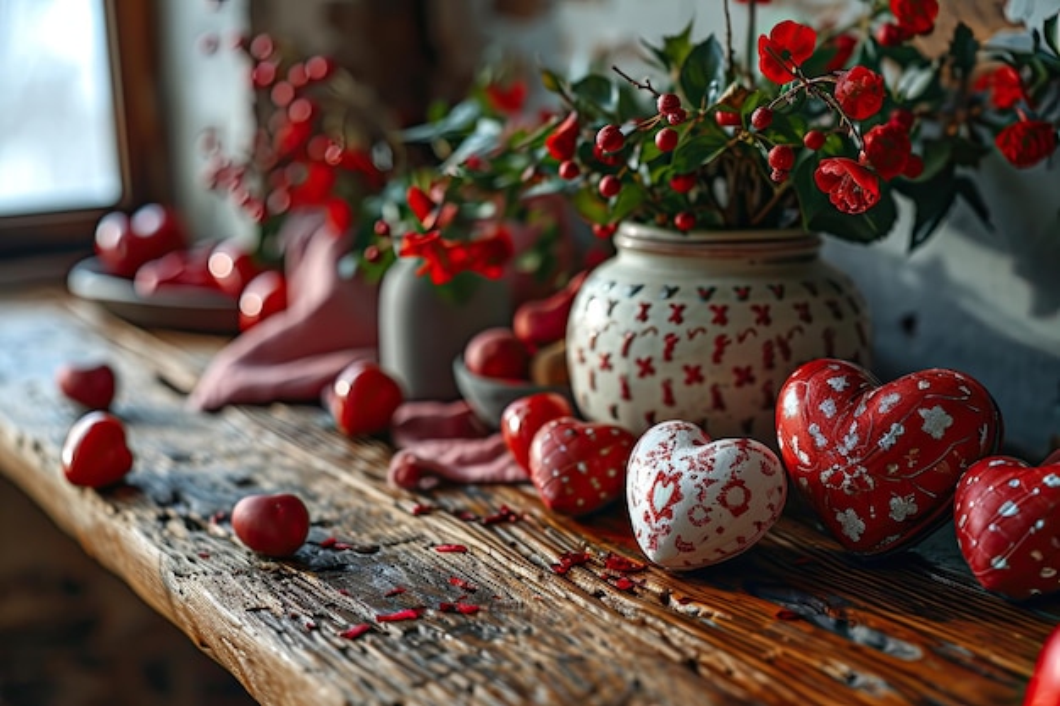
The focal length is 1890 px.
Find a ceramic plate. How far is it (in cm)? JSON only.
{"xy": [154, 305], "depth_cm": 152.1}
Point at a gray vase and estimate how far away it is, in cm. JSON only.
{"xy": [434, 325], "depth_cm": 125.4}
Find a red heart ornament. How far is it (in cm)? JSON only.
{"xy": [881, 447], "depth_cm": 94.1}
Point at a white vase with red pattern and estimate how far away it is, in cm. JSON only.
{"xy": [706, 325], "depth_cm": 103.5}
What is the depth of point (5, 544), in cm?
156.8
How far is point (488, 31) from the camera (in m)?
1.54
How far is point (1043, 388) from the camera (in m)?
1.11
